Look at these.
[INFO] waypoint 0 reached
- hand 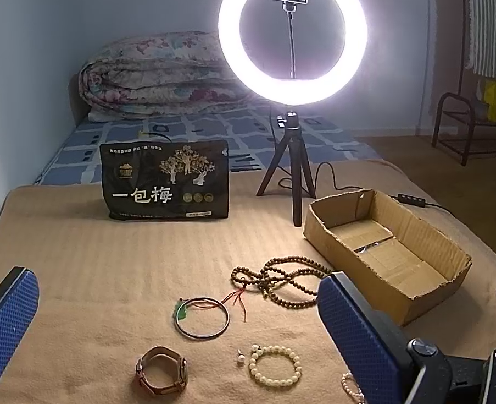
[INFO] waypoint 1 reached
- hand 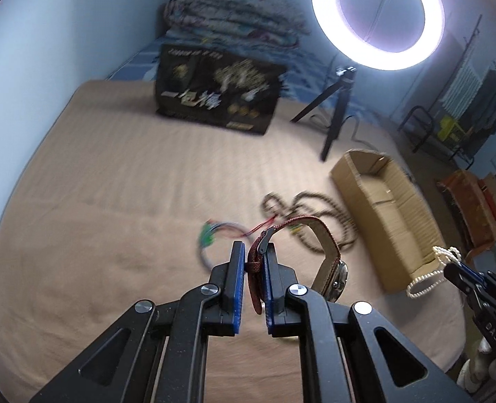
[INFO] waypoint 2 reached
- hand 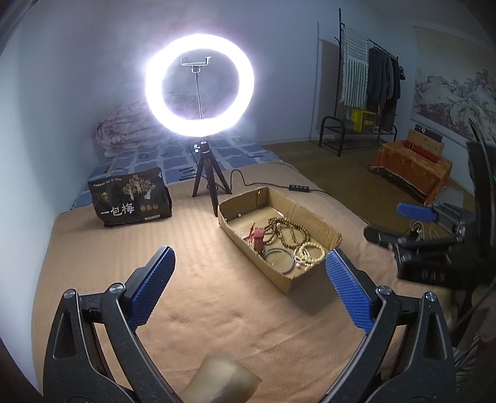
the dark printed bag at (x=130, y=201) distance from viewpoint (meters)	0.46
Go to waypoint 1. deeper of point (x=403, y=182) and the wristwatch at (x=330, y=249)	point (x=403, y=182)
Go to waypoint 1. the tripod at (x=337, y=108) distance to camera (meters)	0.37
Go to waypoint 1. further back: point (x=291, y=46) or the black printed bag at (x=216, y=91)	point (x=291, y=46)
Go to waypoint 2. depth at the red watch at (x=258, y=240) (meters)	0.37
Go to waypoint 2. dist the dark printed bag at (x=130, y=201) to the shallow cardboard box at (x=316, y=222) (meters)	0.49
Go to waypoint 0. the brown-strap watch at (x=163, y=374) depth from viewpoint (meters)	0.34
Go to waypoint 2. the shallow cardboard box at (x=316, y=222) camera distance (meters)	0.42
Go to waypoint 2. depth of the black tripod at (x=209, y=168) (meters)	0.50
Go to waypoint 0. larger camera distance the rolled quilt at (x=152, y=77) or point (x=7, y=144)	rolled quilt at (x=152, y=77)
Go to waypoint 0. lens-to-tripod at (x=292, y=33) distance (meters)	0.52
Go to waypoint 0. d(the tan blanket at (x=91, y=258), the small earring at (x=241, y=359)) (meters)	0.30
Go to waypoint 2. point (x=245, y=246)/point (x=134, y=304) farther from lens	point (x=245, y=246)
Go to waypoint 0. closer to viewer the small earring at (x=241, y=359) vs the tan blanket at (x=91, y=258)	small earring
